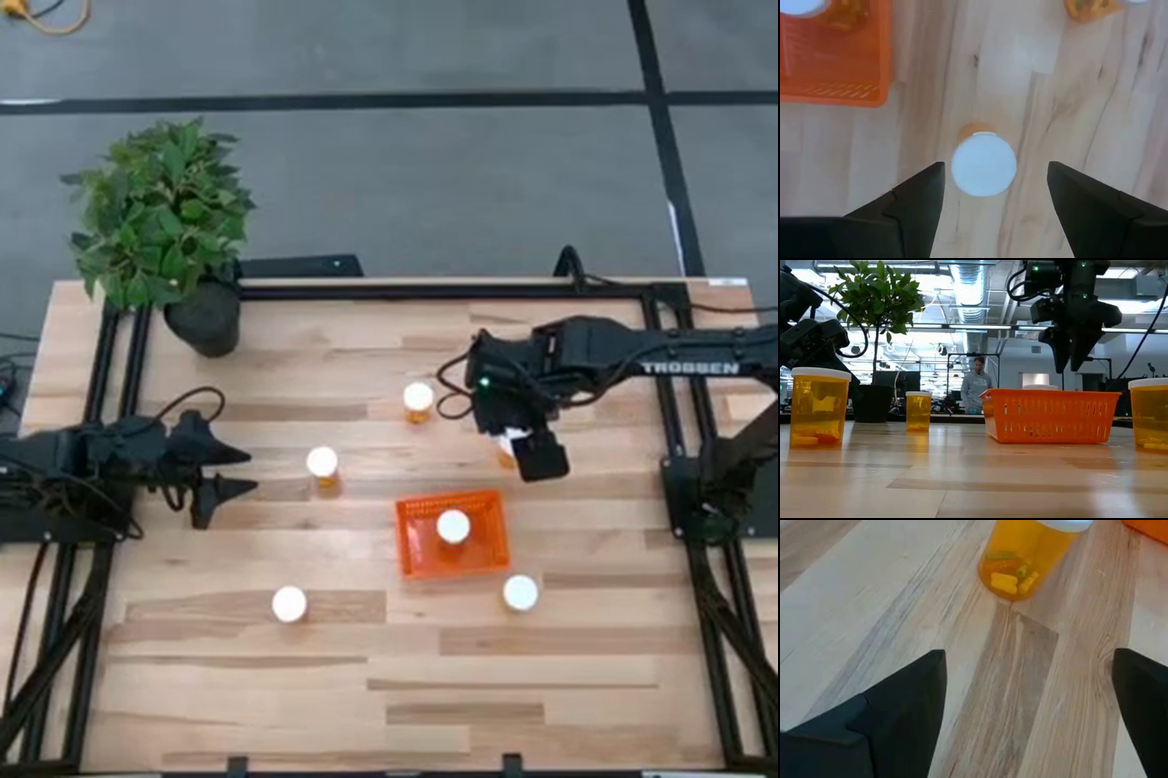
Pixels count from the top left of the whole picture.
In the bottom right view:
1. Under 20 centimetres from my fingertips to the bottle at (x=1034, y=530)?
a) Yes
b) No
a
